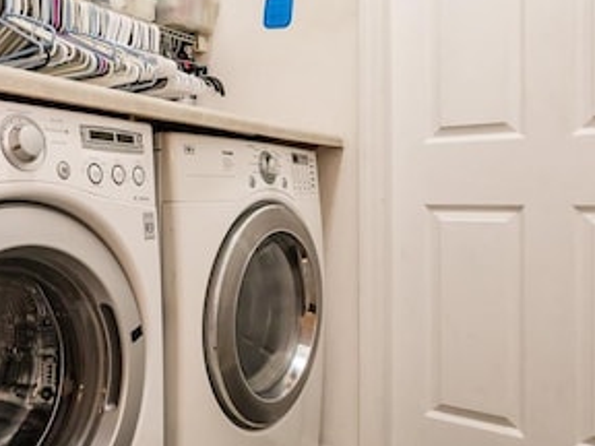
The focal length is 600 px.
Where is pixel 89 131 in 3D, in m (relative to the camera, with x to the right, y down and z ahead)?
(-0.31, -0.14, 0.86)

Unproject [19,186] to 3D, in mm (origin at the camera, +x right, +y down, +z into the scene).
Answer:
(-359, -47, 715)

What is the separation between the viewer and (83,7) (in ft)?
4.74

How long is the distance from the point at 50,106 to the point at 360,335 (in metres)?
1.12

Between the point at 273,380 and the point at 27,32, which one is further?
the point at 273,380

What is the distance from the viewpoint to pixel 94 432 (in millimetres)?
876

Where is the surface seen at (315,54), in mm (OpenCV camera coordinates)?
(35, -485, 1771)

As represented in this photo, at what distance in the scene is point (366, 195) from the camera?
1.69 m

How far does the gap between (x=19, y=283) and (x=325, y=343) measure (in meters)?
1.06

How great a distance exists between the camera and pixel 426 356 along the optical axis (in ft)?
5.58

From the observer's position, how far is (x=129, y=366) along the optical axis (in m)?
0.90

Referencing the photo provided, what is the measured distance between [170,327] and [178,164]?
0.98ft

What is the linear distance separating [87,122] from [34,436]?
490 millimetres

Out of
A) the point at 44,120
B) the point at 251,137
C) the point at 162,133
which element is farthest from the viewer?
the point at 251,137

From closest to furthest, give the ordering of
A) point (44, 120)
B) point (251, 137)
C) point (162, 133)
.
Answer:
point (44, 120) < point (162, 133) < point (251, 137)

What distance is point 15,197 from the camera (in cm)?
72

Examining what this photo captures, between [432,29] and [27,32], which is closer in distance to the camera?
[27,32]

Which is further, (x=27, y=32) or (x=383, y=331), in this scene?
(x=383, y=331)

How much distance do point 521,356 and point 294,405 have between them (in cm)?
55

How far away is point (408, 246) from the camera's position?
1.72 meters

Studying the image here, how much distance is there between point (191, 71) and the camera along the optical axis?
189 centimetres

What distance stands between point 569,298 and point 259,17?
112cm

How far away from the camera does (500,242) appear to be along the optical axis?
63.7 inches
